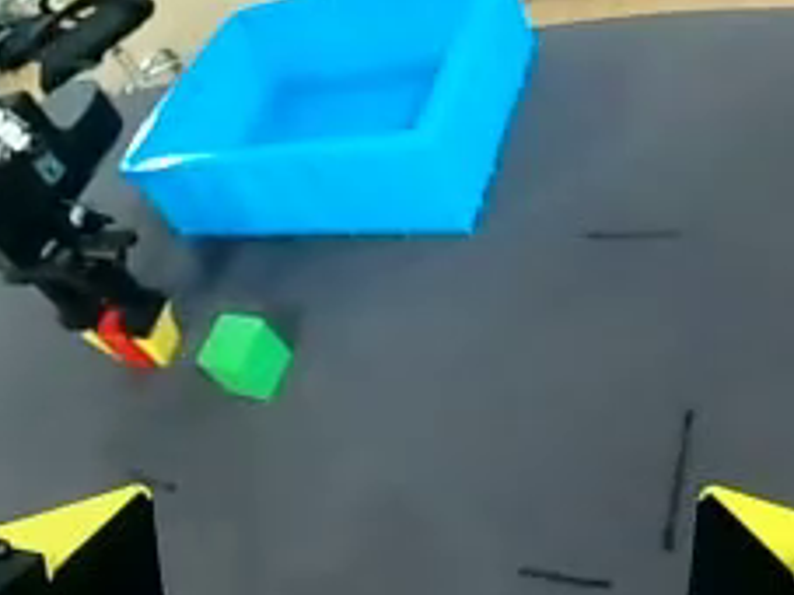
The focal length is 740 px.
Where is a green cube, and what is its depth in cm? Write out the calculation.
Position in the image: (246, 355)
Edge pixels: (210, 336), (285, 374)
Size in the image = √((285 - 210)² + (374 - 336)²) = 84 px
Actual size ≈ 4.3 cm
Distance from the camera = focal length × actual size / size in the image = 740 × 4.3 / 84 = 37.9 cm
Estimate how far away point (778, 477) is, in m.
0.243
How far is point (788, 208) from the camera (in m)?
0.318
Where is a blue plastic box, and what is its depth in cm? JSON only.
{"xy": [344, 110], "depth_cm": 50.5}
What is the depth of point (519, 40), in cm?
43.3
